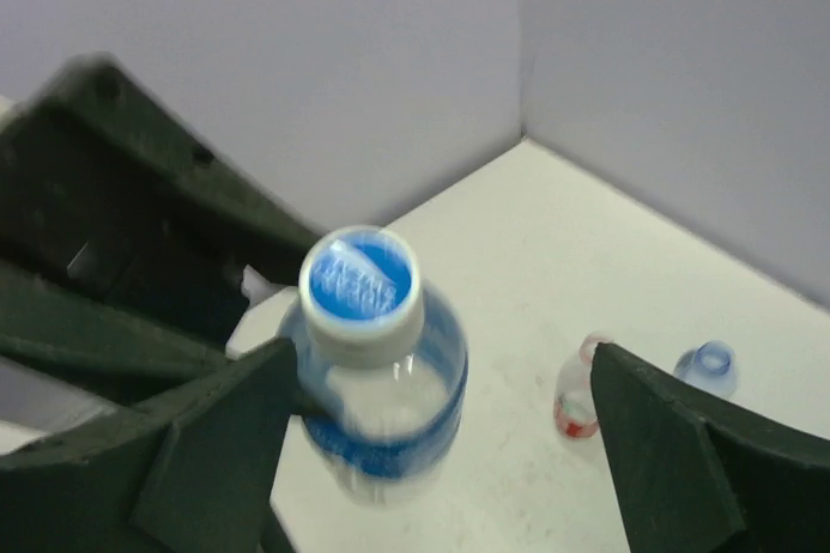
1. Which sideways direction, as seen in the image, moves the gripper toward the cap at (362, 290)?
Left
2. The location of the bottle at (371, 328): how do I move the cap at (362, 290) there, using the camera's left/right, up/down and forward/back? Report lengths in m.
0.003 m right, 0.009 m down and 0.003 m back
